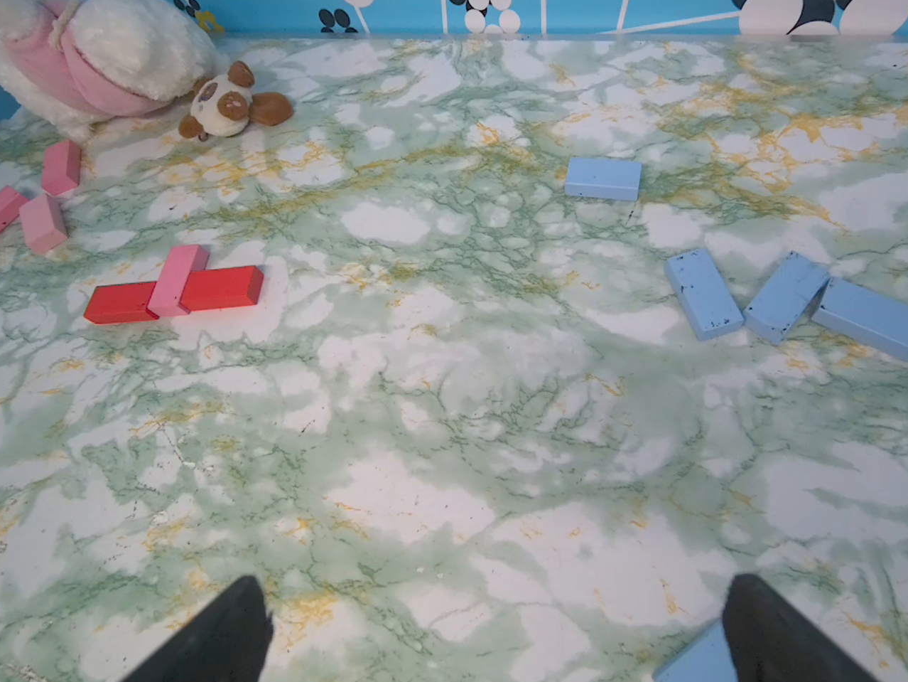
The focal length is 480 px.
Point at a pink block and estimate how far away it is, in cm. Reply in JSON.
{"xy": [185, 261], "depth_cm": 41.7}
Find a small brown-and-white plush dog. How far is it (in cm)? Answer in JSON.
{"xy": [223, 104], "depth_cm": 47.9}
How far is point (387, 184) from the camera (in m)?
0.444
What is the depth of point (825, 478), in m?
0.285
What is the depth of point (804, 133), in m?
0.407
